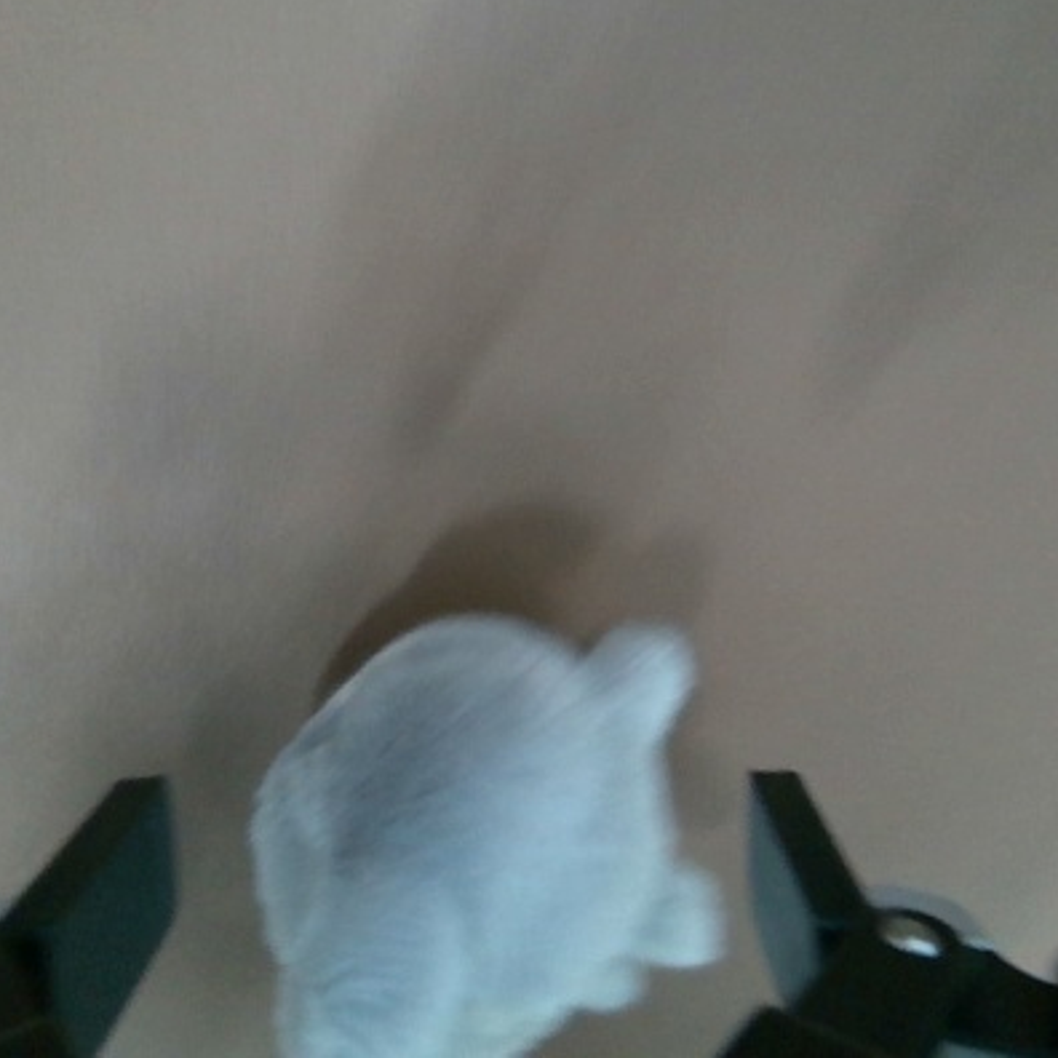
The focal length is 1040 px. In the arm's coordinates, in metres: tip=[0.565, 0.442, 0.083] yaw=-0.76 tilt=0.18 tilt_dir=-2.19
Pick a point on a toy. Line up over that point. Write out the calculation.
Toy: at (474, 832)
Where the gripper would land: (463, 765)
Offset right in the picture ≈ 0.001 m
Offset up in the picture ≈ -0.009 m
Picture right, in the arm's axes = (cos(yaw), sin(yaw)) = (cos(-0.76), sin(-0.76)) = (0.725, -0.689)
Picture up, in the arm's axes = (-sin(yaw), cos(yaw)) = (0.689, 0.725)
Move = offset right × picture right + offset up × picture up = 0.001 × (0.725, -0.689) + (-0.009) × (0.689, 0.725) = (-0.005, -0.007) m
Target = tip + move = (0.565, 0.442) + (-0.005, -0.007) = (0.560, 0.435) m
Distance to move = √((-0.005)² + (-0.007)²) = 0.009 m
Already lined up (within 0.02 m)? 0.009 < 0.02, so yes
